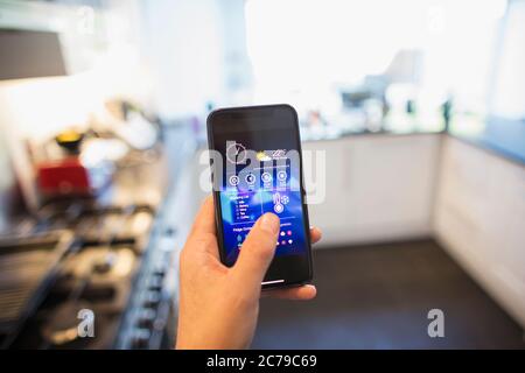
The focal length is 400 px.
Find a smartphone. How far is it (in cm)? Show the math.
Location: (260, 187)
Edges: (242, 107), (284, 284)
Apparent span = sqrt((284 - 242)^2 + (284 - 107)^2) = 182 px
True span ≈ 14.3 cm
Distance from the camera = focal length * true span / apparent span = 400 * 14.3 / 182 = 31.4 cm
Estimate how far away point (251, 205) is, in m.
0.308
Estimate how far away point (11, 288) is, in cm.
44.5
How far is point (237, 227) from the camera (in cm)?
31.1
